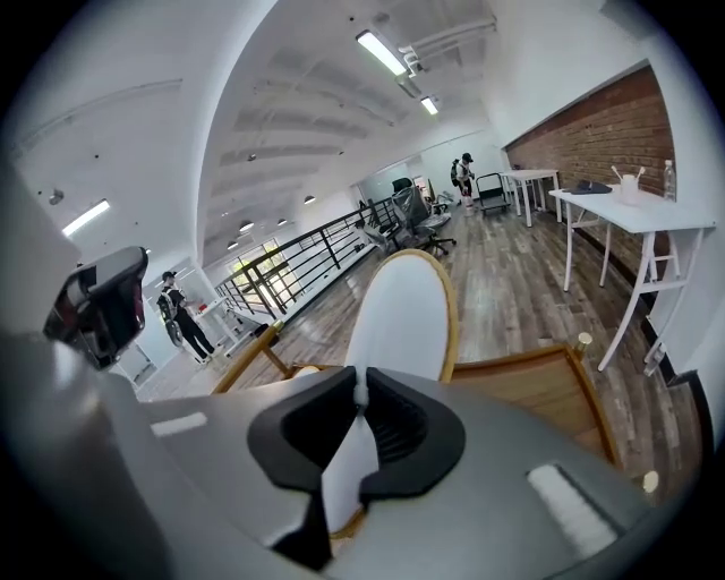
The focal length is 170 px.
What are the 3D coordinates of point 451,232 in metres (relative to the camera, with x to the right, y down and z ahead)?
(1.678, -0.964, 2.954)

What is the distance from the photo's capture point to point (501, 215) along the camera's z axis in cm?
271.7

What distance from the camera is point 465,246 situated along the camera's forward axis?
7.339ft

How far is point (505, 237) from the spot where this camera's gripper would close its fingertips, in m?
2.817

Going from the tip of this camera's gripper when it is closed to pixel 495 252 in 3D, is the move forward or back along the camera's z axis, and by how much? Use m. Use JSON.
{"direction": "forward", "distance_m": 1.659}

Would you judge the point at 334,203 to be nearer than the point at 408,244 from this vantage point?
No

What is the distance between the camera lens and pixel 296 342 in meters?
1.847

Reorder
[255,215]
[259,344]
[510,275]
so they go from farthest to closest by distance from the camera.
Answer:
[255,215] → [510,275] → [259,344]

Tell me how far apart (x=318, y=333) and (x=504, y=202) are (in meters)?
4.247

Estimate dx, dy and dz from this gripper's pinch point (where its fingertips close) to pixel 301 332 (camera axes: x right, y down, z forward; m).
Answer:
(-0.736, 0.545, 1.889)

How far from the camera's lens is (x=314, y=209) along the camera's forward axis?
5016 mm

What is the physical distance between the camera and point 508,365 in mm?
224

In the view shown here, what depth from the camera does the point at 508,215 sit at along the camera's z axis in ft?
8.511

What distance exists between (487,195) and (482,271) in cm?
239.4

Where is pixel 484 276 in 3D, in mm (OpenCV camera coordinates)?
(1203, -68, 1486)

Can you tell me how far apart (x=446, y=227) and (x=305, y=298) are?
320.2 centimetres

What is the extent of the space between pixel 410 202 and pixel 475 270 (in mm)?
1415

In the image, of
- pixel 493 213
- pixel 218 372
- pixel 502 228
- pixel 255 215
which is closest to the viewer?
pixel 218 372

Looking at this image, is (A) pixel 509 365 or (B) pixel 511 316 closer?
(A) pixel 509 365

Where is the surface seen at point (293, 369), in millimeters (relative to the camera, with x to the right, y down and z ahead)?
(-196, 247, 442)

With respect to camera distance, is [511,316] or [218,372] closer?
[511,316]

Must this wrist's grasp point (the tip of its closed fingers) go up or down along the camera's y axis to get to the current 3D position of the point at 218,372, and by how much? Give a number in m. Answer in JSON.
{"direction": "down", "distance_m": 1.227}

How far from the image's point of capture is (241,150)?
2766 mm

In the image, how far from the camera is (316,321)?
2102 millimetres

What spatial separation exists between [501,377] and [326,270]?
3.252 meters

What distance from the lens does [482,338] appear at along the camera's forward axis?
0.974 m

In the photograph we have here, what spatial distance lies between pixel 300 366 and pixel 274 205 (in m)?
5.512
